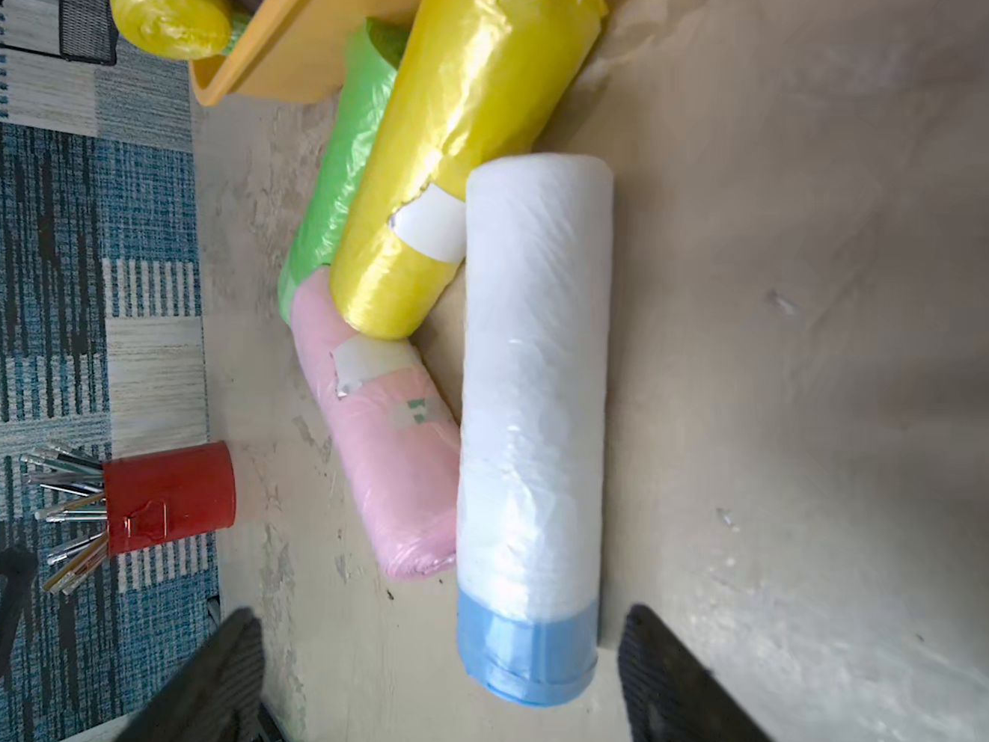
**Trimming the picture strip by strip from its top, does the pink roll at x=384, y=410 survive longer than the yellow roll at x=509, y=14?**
Yes

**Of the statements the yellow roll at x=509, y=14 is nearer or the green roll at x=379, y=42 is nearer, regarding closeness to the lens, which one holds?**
The yellow roll is nearer

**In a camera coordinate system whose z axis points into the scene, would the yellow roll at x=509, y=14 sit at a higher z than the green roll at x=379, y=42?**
No

